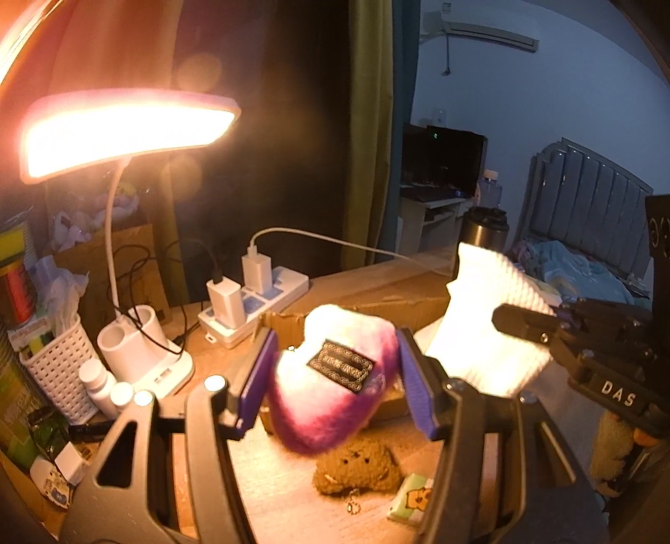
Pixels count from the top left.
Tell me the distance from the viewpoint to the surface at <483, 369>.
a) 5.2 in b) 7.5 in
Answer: a) 5.2 in
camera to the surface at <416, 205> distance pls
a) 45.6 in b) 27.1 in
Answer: a) 45.6 in
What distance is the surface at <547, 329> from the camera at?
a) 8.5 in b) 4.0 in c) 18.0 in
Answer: b) 4.0 in
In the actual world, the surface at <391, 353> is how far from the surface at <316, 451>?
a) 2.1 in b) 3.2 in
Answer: a) 2.1 in
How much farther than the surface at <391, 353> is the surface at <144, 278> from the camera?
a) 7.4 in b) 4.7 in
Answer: a) 7.4 in
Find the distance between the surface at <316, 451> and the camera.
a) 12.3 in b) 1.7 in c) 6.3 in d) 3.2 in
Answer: d) 3.2 in
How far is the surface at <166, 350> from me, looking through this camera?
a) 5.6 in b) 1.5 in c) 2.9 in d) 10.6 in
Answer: d) 10.6 in
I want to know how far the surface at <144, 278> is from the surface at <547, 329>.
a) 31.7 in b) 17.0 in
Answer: b) 17.0 in
